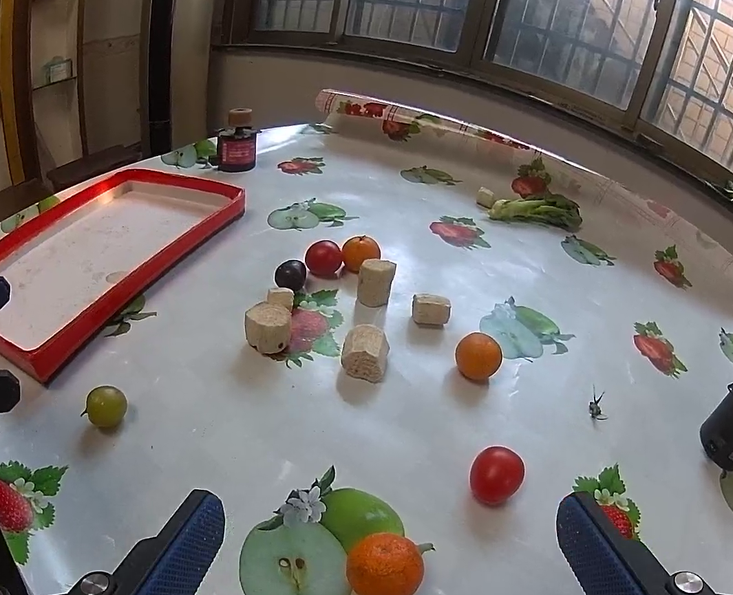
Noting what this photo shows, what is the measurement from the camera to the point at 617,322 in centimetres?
40.0

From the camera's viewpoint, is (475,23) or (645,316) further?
(475,23)

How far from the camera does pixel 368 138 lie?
0.77 meters

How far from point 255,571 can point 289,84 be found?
2.01 meters

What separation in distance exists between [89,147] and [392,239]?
7.074 ft

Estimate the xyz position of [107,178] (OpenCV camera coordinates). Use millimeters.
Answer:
(-332, -169, 462)

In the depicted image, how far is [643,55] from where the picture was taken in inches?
42.49

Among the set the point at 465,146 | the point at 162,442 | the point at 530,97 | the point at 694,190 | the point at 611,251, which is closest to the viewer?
the point at 162,442

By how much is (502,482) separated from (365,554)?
90 millimetres

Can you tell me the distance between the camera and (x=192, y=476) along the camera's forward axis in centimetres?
20.9

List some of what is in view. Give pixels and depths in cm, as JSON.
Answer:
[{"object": "green plum", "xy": [106, 407], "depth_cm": 21.6}, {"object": "dark plum", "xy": [290, 274], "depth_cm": 34.6}, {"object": "red-labelled jar", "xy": [237, 147], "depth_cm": 55.8}, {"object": "orange", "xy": [385, 569], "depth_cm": 15.6}, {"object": "red tomato", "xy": [496, 474], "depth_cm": 21.1}, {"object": "red-rimmed tray", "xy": [213, 225], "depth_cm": 40.5}]

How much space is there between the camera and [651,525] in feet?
0.68

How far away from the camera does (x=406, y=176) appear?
0.64m

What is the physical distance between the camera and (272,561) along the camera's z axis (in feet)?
0.58

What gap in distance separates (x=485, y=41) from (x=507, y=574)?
5.405 ft

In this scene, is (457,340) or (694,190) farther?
(694,190)

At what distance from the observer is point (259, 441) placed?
23.5cm

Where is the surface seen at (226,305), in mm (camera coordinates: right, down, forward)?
(-114, 4, 333)
